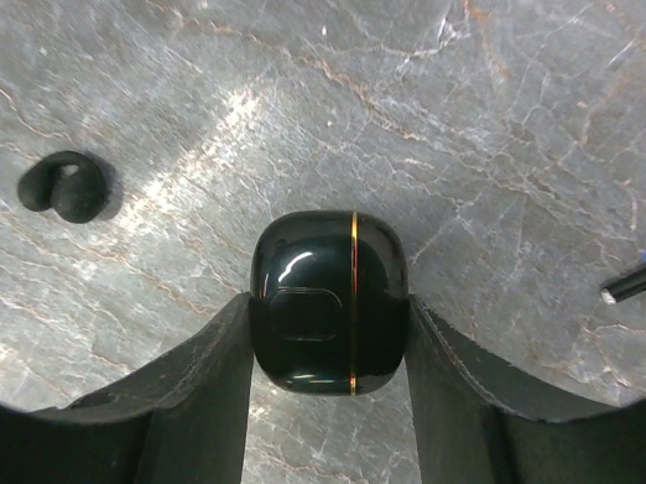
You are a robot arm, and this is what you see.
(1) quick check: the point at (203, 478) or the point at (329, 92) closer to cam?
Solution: The point at (203, 478)
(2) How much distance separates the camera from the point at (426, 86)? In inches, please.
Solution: Around 6.1 inches
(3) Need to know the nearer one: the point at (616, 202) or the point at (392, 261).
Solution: The point at (392, 261)
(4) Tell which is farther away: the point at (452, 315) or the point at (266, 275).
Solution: The point at (452, 315)
